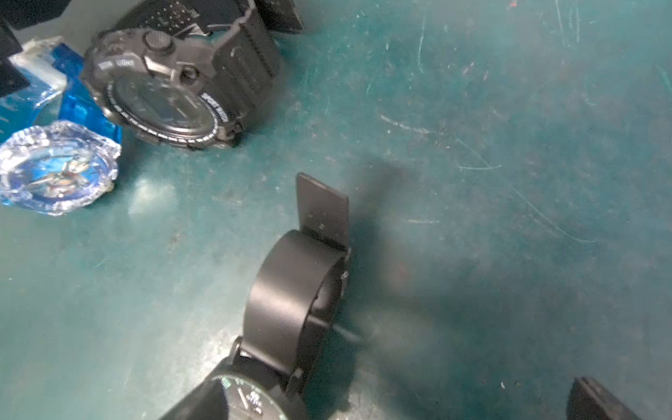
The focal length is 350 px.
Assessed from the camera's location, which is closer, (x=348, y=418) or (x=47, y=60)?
(x=348, y=418)

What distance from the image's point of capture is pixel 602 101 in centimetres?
13.0

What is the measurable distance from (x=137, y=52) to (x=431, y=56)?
0.115 m

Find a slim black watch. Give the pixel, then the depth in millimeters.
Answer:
(292, 307), 117 millimeters

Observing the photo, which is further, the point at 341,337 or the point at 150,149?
the point at 150,149

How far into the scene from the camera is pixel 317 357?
0.488 feet

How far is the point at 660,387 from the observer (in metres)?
0.110

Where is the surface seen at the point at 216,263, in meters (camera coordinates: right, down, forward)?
(-0.052, 0.022, 0.172)

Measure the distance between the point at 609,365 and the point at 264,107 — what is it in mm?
177

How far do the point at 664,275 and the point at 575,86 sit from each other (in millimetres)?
77

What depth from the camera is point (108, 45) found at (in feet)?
0.448

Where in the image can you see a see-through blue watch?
[45, 166]

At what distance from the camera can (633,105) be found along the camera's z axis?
4.96 inches

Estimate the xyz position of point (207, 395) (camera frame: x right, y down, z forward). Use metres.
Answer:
(-0.031, 0.042, 0.095)

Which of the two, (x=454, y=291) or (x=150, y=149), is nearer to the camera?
(x=454, y=291)

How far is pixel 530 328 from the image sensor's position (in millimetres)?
126

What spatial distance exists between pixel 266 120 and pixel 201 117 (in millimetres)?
34

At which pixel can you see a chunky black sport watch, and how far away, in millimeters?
(183, 78), 135 millimeters

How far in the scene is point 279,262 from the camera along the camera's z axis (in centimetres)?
12.2

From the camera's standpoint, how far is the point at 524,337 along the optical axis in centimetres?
12.7
